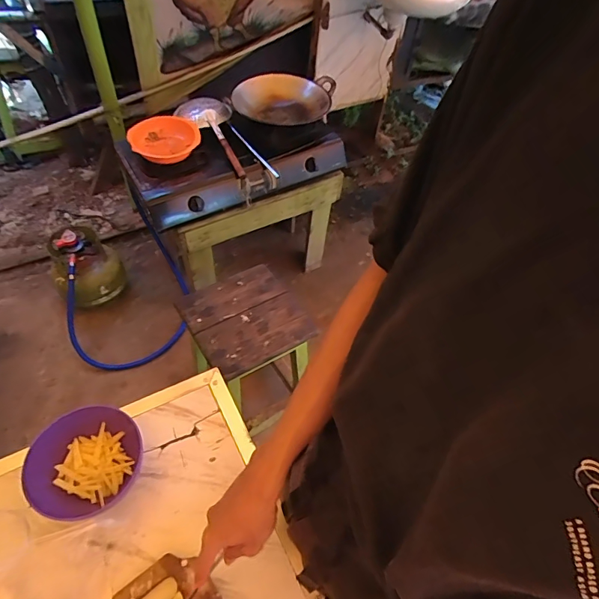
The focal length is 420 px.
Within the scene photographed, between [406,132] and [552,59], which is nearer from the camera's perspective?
[552,59]

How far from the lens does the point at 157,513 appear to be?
23.92 inches

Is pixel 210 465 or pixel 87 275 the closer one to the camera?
pixel 210 465

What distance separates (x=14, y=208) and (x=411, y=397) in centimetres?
216.2

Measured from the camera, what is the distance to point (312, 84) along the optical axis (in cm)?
144.7

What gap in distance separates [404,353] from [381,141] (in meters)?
2.489

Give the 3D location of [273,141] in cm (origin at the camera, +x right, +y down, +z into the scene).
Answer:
(-8.5, -52.1, 137.4)

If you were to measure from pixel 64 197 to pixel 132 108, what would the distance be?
0.570 m

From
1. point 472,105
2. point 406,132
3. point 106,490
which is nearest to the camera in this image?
point 472,105

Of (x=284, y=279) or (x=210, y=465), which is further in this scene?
(x=284, y=279)

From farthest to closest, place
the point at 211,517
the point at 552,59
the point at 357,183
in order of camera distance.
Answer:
1. the point at 357,183
2. the point at 211,517
3. the point at 552,59

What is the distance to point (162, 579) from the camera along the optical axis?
21.75 inches

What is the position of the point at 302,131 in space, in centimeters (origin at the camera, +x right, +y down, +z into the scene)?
(0.9, -56.7, 141.0)

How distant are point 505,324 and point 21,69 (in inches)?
91.17

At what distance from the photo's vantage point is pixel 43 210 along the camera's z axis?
6.316 feet

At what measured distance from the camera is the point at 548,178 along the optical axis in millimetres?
208

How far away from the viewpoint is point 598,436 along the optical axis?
0.181 meters

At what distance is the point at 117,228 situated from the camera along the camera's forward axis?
74.19 inches

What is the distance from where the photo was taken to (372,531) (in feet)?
1.118

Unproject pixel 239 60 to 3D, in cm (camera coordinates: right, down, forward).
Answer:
(-25.9, -104.3, 182.1)

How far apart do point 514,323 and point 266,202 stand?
123.3 centimetres

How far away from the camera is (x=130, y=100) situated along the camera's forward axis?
1.677m

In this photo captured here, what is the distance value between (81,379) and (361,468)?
4.656 feet
